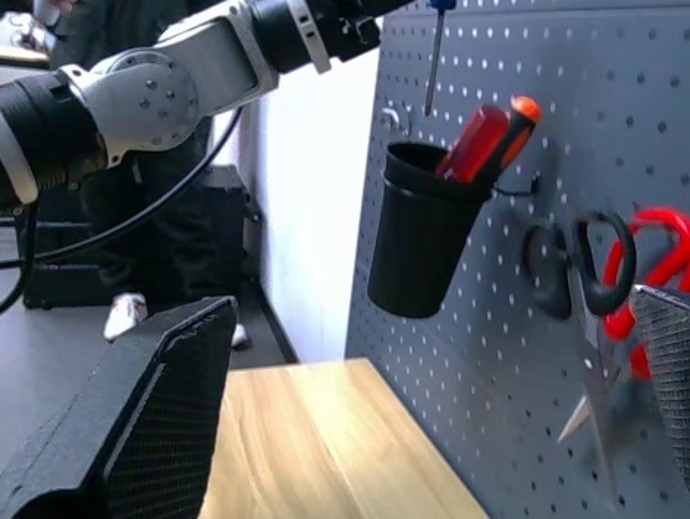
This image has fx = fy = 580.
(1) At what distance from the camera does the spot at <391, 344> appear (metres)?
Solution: 0.665 metres
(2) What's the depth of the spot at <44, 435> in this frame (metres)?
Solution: 0.064 metres
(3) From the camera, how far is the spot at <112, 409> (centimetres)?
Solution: 6.6 centimetres
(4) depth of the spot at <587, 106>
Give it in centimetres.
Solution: 35.6 centimetres
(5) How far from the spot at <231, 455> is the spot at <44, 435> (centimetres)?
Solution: 48.8 centimetres
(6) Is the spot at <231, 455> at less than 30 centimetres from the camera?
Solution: no
